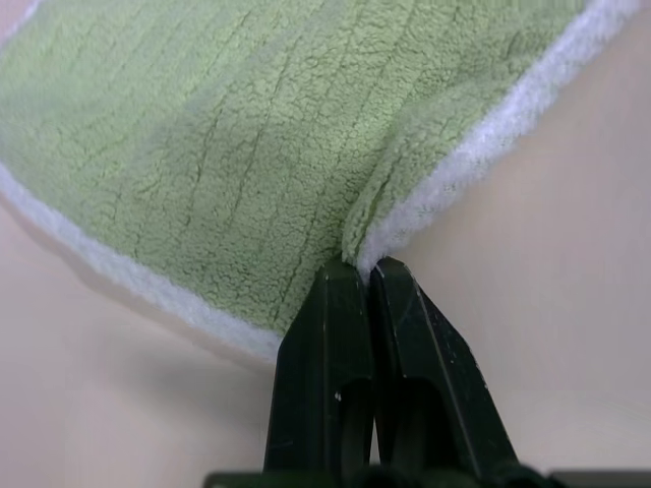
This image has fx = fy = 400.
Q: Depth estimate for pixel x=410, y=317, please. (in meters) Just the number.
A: 0.070
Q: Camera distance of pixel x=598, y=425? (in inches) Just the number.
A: 3.9
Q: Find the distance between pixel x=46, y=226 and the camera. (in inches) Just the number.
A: 4.9
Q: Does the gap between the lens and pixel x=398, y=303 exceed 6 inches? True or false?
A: false
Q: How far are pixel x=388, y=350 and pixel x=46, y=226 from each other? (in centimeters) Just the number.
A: 11.6
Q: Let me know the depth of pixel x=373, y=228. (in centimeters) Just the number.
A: 8.6
